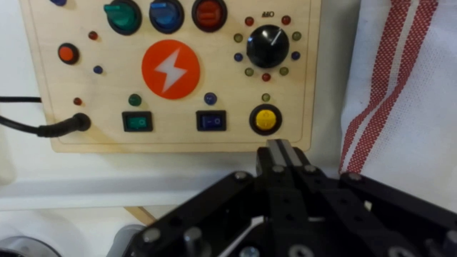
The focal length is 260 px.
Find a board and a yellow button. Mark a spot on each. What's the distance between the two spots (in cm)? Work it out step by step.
Board: at (171, 110), depth ≈ 18.6 cm
Yellow button: at (266, 119), depth ≈ 18.1 cm
Gap in the image plane ≈ 6.7 cm
Depth gap = 18.6 − 18.1 = 0.5 cm
Distance = √(gap in the image plane² + depth gap²) = √(6.7² + 0.5²) = 6.7 cm
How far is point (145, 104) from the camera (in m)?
0.186
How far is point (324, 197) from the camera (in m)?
0.101
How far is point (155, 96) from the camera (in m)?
0.183
